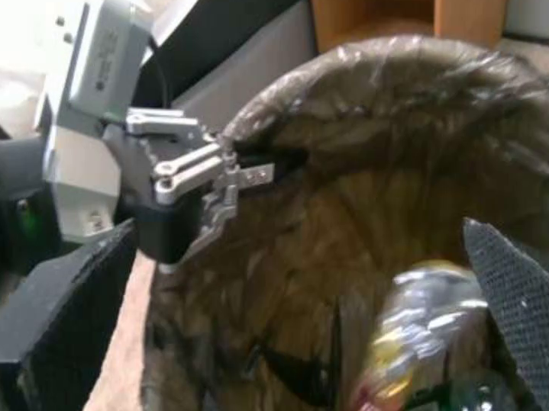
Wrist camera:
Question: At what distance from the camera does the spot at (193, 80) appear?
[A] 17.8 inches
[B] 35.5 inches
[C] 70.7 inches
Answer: [B]

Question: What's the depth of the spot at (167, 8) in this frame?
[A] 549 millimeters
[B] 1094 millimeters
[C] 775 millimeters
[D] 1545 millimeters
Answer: [C]

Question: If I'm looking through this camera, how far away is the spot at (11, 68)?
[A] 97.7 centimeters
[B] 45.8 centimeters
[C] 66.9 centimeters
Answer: [C]

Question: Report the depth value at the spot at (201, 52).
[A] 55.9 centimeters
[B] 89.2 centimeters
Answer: [B]

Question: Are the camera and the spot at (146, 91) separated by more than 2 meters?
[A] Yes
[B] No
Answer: [B]

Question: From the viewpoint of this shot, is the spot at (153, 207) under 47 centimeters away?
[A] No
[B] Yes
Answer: [B]

